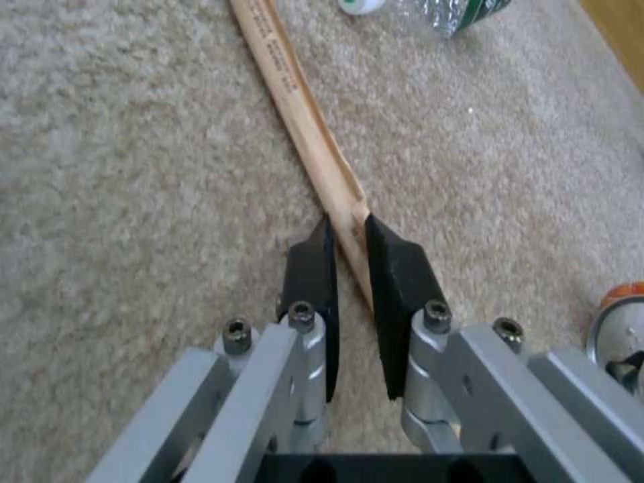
Tell which is farther away: the spot at pixel (465, 23) or the wooden stick at (295, 100).
=> the spot at pixel (465, 23)
Tell which is farther away: the spot at pixel (269, 444) or the spot at pixel (88, 209).
=> the spot at pixel (88, 209)
Tell which is farther away: the spot at pixel (25, 424) or the spot at pixel (551, 153).
=> the spot at pixel (551, 153)
Tell which is farther away: the spot at pixel (117, 177) or the spot at pixel (382, 104).
=> the spot at pixel (382, 104)
Could you work out the distance between the wooden stick at (295, 100) and the spot at pixel (551, 153)?
=> about 271 mm
